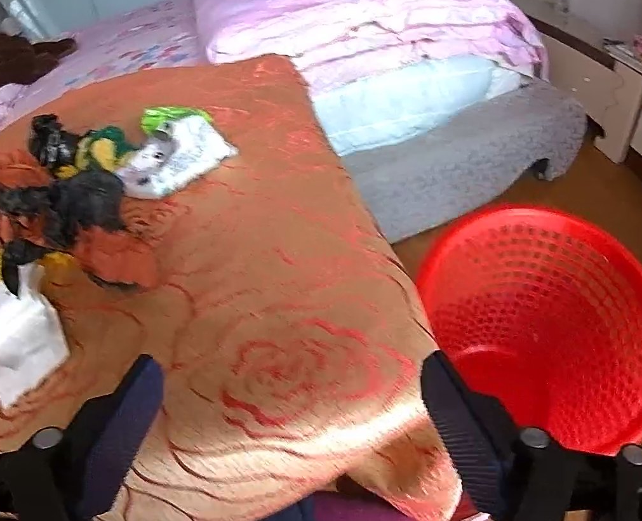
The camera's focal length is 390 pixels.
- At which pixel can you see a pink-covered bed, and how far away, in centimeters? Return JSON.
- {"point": [359, 13], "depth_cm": 69.3}
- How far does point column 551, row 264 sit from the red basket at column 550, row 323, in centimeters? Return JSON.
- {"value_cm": 7.0}
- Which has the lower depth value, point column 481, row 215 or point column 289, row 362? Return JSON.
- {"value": "point column 289, row 362"}
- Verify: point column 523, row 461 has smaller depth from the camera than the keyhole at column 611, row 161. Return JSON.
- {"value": null}
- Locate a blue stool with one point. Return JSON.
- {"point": null}
